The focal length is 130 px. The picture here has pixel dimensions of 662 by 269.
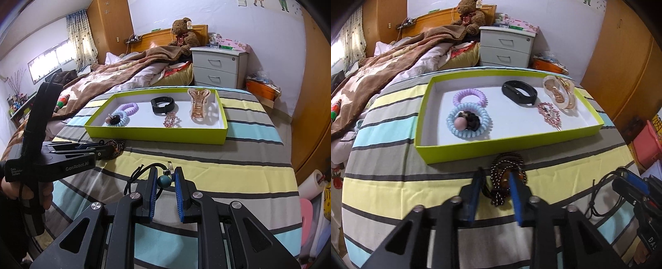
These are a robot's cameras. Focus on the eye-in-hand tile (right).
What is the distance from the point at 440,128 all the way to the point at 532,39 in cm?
88.9

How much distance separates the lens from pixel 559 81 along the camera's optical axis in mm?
189

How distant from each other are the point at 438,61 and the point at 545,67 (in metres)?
0.891

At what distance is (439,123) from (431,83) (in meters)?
0.076

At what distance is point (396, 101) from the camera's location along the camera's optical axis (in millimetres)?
189

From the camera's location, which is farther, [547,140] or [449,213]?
[547,140]

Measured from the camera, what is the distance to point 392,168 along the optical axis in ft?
0.384

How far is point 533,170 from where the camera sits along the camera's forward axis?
5.39 inches

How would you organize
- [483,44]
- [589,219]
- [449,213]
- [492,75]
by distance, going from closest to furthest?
[449,213]
[589,219]
[492,75]
[483,44]

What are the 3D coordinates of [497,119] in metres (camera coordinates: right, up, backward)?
(0.004, 0.032, -0.174)

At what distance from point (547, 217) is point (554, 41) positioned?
4.676 feet

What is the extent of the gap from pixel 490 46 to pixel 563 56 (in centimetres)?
78.5

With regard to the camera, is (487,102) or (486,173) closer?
(486,173)

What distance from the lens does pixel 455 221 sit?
0.206ft

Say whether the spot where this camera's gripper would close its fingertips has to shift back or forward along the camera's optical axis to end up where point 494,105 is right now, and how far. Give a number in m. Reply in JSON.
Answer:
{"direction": "forward", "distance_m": 0.060}

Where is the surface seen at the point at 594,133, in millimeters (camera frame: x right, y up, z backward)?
(176, 16, -175)

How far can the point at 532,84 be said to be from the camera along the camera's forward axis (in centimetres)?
23.9

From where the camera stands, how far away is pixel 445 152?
114mm

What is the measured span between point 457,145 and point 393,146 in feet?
0.357

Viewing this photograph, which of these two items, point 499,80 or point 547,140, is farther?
point 499,80

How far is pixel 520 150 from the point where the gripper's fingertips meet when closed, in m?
0.044

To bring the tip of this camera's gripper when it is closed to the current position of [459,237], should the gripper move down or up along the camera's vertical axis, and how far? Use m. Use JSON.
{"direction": "down", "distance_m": 0.052}

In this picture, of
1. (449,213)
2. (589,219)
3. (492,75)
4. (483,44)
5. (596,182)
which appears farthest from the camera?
(483,44)

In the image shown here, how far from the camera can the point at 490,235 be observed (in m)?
0.094

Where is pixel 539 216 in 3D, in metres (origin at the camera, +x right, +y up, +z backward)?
(0.026, -0.043, -0.061)

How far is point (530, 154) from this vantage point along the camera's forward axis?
149 millimetres

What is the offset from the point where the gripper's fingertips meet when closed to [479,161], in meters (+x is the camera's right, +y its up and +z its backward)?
(-0.017, 0.014, -0.007)
